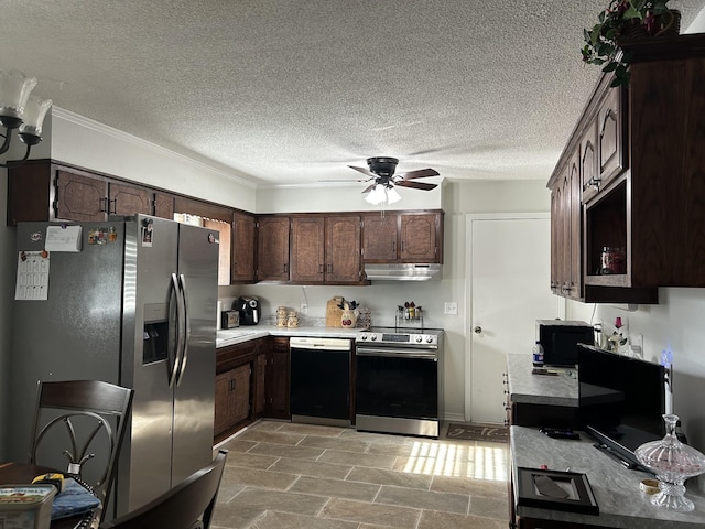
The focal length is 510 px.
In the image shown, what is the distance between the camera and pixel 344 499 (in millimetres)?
3480

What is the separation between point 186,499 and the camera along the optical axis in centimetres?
110

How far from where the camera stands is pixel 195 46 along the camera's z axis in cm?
228

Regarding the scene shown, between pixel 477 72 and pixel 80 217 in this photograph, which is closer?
pixel 477 72

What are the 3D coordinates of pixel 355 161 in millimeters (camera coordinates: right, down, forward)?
(24, -902, 4441)

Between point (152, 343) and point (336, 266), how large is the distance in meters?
2.67

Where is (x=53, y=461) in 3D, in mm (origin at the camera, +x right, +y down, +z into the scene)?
(-1759, 1157, 2984)

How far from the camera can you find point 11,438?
10.2 ft

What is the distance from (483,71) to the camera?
2521 millimetres

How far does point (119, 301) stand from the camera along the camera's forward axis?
9.59 ft

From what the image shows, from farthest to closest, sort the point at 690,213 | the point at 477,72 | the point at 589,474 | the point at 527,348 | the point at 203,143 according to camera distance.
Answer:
the point at 527,348 > the point at 203,143 > the point at 477,72 > the point at 589,474 > the point at 690,213

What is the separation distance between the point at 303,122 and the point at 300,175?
184 cm

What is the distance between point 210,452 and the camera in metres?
3.70

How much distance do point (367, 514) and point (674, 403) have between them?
6.62ft

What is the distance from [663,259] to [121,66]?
249cm

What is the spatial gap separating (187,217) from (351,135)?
2122mm

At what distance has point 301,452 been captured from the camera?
14.5ft

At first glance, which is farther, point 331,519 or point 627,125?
point 331,519

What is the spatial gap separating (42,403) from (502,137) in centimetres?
324

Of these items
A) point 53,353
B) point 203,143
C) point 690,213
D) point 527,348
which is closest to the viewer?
point 690,213

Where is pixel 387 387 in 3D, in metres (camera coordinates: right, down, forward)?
(0.34, 1.21, 5.00)

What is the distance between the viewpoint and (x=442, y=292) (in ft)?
18.0

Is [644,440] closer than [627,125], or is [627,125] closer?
[627,125]
